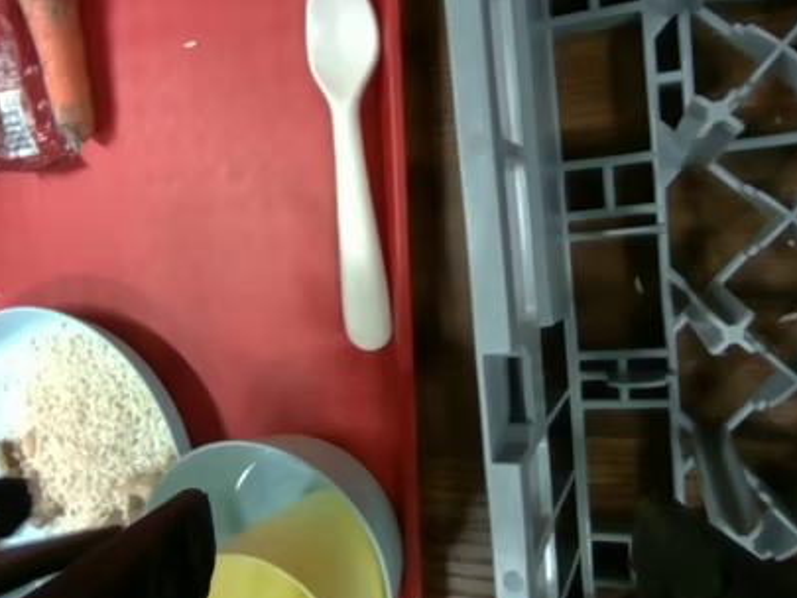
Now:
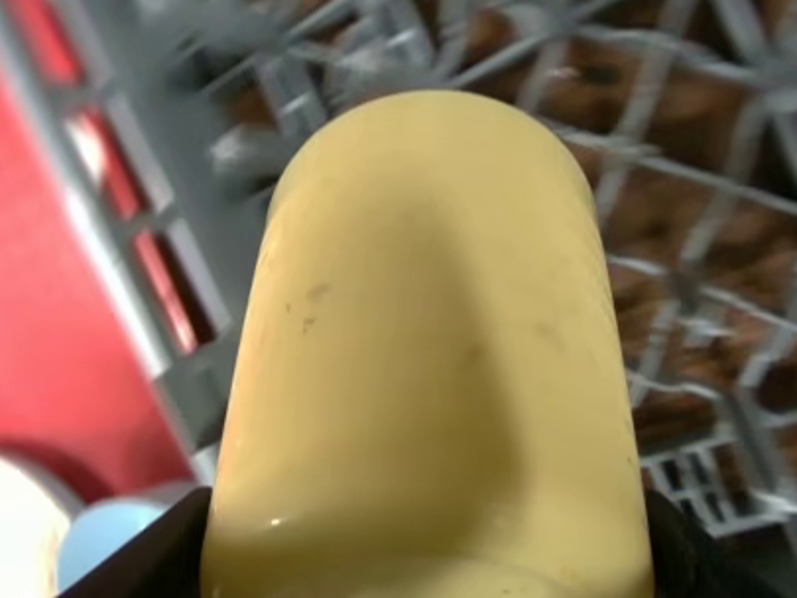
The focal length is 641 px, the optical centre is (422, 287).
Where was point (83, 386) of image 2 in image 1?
[234, 294]
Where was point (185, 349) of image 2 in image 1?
[509, 333]
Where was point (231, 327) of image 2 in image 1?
[535, 317]
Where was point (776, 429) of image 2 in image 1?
out of view
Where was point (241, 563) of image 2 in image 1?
moved
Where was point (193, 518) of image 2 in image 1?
on the gripper
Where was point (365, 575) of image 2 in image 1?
out of view
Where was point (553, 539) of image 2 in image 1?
out of view
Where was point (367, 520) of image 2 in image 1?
out of view
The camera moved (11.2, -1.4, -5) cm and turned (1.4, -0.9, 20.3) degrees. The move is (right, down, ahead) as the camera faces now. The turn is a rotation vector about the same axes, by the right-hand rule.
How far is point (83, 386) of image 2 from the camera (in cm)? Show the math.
Same point in image 1: (234, 294)
Lens distortion: small
Without the rotation = (234, 294) rotated by (-1.4, 0.9, -20.3) degrees = (261, 372)
Parallax in x = 261 - 83 = 178 px
Pixels from centre = 261 - 422 = -161 px
Depth = (focal length · move right - pixels from centre · move ahead) / parallax = (641 · 11.2 - (-161) · (-5)) / 178 = (7179.2 - 805) / 178 = 6374.2 / 178 = 35.8 cm
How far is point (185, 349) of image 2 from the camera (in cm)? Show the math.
Same point in image 1: (509, 333)
Lens distortion: small
Without the rotation = (509, 333) rotated by (-1.4, 0.9, -20.3) degrees = (533, 314)
Parallax in x = 533 - 185 = 348 px
Pixels from centre = 533 - 422 = 111 px
Depth = (focal length · move right - pixels from centre · move ahead) / parallax = (641 · 11.2 - 111 · (-5)) / 348 = (7179.2 - (-555)) / 348 = 7734.2 / 348 = 22.2 cm
